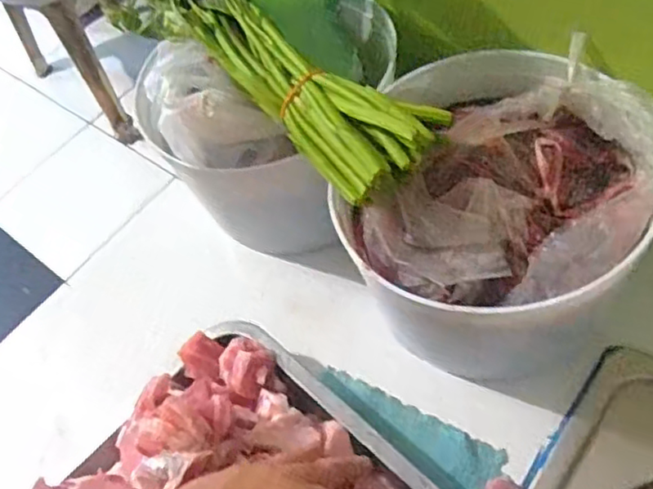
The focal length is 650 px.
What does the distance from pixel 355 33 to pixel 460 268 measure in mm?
261

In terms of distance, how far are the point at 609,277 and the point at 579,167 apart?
0.10 m

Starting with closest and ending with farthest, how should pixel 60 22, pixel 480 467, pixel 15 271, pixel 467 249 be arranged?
pixel 467 249 → pixel 480 467 → pixel 60 22 → pixel 15 271

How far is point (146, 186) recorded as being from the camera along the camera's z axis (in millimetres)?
2050

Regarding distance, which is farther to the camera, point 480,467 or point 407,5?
point 407,5

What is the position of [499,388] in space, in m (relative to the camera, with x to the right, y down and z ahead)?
(0.130, 0.108, 0.492)

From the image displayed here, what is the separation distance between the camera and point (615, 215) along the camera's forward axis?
0.38 m

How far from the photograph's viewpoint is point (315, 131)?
409mm

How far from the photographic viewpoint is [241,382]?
455 mm

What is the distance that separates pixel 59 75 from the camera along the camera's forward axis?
209.9 cm

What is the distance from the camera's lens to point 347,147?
0.39 m

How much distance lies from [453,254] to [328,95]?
0.13 m

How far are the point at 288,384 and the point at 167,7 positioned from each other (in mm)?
298

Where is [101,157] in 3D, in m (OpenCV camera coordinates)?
(-0.686, -0.267, 1.987)

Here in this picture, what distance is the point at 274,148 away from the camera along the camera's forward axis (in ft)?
1.60

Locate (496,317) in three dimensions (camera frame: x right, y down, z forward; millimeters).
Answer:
(97, 42, 372)

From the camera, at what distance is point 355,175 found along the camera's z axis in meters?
0.39

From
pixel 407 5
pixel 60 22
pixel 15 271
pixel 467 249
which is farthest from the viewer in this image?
pixel 15 271

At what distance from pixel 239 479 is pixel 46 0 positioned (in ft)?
5.19

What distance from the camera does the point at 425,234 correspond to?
15.83 inches

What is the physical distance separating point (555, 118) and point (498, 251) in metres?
0.12

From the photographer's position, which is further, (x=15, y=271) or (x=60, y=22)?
(x=15, y=271)

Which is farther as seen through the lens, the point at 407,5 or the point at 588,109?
the point at 407,5
